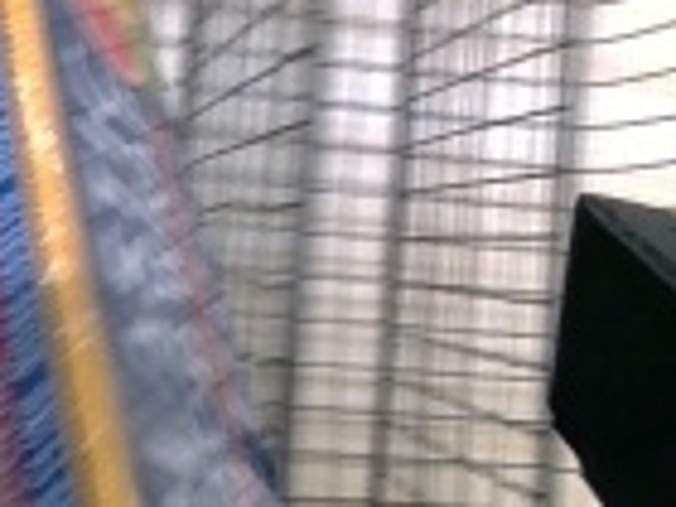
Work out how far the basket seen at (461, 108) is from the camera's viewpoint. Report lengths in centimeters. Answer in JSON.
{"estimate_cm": 36.6}
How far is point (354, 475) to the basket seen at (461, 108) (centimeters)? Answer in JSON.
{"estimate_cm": 12.8}
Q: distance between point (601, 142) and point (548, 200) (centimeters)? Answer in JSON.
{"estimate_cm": 2.8}
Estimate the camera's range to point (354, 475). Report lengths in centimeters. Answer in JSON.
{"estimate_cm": 35.6}
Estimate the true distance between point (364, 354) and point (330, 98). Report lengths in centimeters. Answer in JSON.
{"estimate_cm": 8.5}
